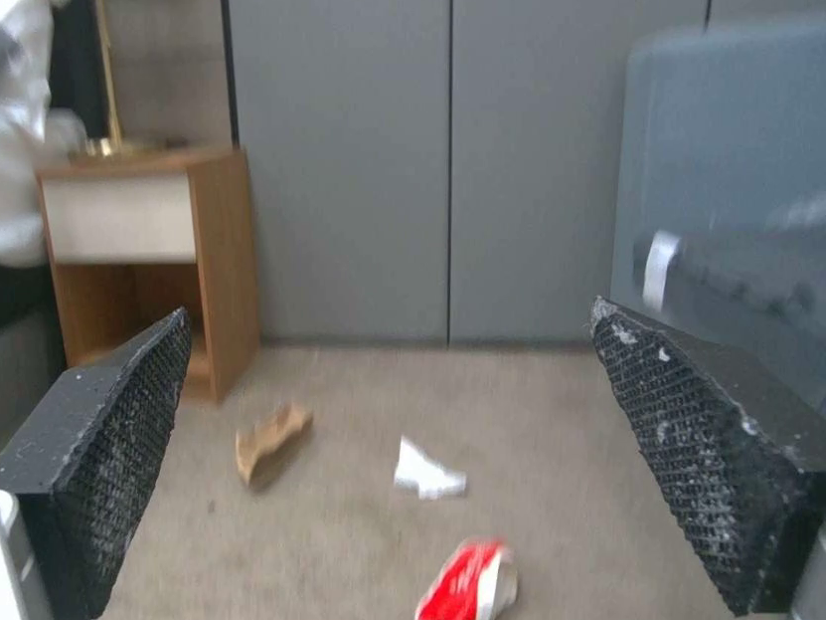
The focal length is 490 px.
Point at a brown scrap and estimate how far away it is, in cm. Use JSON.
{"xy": [269, 440], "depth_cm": 100.2}
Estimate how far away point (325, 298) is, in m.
1.37
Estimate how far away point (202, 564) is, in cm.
76.6
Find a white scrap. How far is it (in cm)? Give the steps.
Location: (427, 471)
Edge pixels: (398, 459), (457, 496)
Apparent span = √((457 − 398)² + (496 − 459)²) = 70 px
Physical span ≈ 12.3 cm
Distance from the camera = focal length × physical span ÷ apparent span = 490 × 12.3 ÷ 70 = 86.1 cm
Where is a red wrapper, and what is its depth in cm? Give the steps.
Location: (466, 586)
Edge pixels: (440, 570), (498, 613)
Apparent span = √((498 − 440)² + (613 − 570)²) = 72 px
Physical span ≈ 9.2 cm
Distance from the camera = focal length × physical span ÷ apparent span = 490 × 9.2 ÷ 72 = 62.6 cm
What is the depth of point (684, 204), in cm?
97.8
